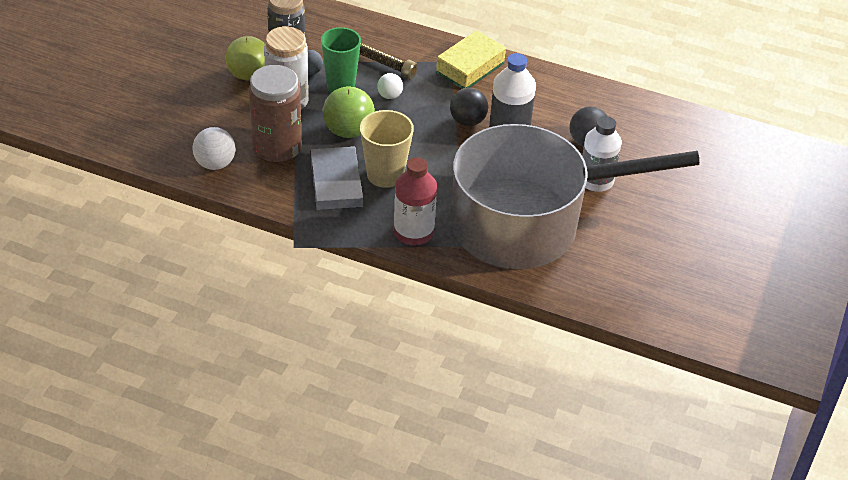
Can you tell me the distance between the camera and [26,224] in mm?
3144

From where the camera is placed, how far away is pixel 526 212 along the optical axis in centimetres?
221.3

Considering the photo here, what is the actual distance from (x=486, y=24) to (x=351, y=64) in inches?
55.95

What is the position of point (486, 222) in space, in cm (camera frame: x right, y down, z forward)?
(9.1, -2.6, 208.0)

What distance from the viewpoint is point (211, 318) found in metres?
2.979

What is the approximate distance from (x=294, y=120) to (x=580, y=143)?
46.3cm

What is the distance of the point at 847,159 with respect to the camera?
7.659 ft

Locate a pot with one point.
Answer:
(528, 186)

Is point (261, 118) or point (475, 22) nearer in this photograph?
point (261, 118)

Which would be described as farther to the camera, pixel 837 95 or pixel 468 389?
pixel 837 95

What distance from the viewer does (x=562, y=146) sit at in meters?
2.177

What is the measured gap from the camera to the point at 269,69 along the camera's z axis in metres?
2.210

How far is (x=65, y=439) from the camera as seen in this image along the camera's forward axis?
275.3 cm

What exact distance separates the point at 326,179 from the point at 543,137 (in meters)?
0.343

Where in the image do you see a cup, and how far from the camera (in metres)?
(386, 146), 2.164 metres

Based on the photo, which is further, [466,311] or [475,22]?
[475,22]

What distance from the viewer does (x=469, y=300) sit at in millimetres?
3043

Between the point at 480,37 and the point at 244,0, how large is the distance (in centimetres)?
44.1

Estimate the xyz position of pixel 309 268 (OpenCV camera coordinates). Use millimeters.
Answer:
(-248, 62, 3088)
